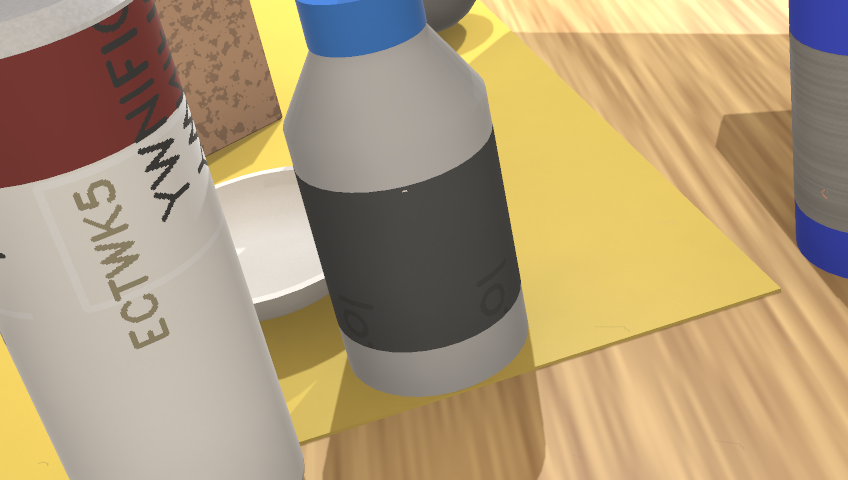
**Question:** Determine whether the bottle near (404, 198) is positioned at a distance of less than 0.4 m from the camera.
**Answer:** yes

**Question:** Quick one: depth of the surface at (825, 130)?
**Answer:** roughly 0.293 m

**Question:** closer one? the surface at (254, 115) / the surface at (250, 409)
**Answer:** the surface at (250, 409)

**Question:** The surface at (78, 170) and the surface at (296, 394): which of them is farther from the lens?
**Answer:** the surface at (296, 394)

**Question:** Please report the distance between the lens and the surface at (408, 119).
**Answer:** roughly 0.264 m

